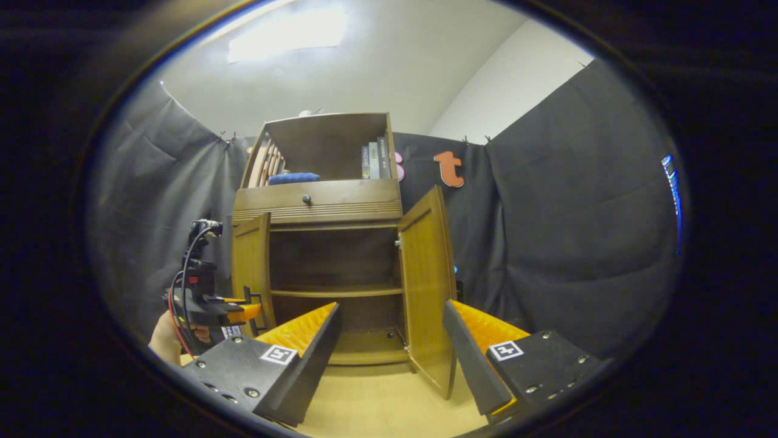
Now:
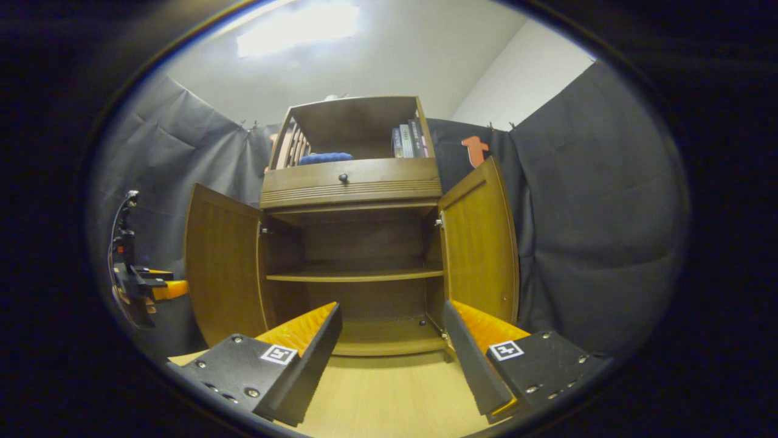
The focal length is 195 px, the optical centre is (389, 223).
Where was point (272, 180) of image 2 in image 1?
[243, 199]
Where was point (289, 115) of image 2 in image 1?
[263, 131]
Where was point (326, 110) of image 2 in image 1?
[300, 126]
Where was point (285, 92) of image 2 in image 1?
[266, 102]
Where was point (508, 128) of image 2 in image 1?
[483, 141]
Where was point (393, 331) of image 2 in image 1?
[362, 343]
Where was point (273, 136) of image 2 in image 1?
[249, 149]
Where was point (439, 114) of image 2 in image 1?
[416, 127]
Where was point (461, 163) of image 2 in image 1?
[431, 180]
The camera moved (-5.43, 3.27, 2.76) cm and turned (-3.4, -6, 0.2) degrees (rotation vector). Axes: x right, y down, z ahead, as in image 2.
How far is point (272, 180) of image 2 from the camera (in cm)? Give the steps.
Same point in image 1: (243, 199)
Lens distortion: too large to triangulate
Depth by eye ≈ 51.7 cm
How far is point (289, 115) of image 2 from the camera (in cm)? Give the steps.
Same point in image 1: (263, 131)
Lens distortion: too large to triangulate
Depth by eye ≈ 63.9 cm
